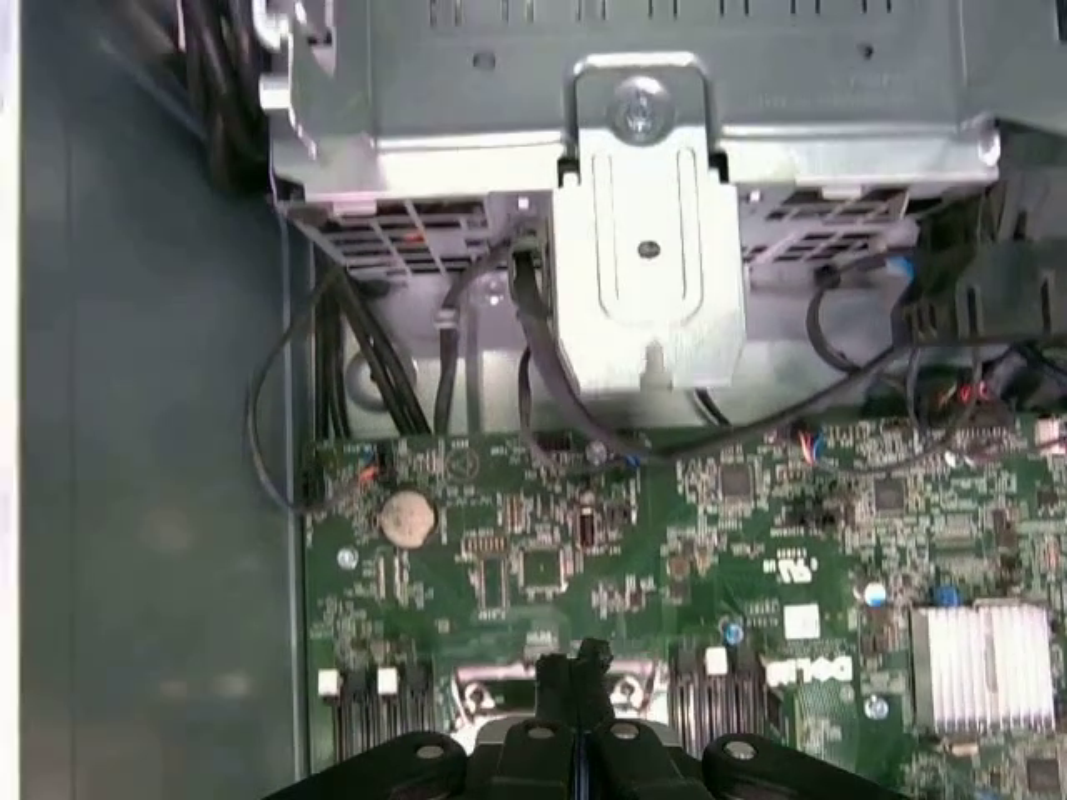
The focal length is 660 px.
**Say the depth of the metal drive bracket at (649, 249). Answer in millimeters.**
The depth is 171 mm.

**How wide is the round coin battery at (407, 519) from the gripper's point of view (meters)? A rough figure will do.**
It measures about 0.02 m.

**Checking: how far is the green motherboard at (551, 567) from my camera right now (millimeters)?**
Roughly 249 mm from the viewpoint.

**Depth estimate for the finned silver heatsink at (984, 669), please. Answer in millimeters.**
Maybe 240 mm.

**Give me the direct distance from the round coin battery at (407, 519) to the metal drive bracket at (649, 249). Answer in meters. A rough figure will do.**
approx 0.13 m

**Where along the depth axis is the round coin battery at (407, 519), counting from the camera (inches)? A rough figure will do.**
Approximately 10 in.

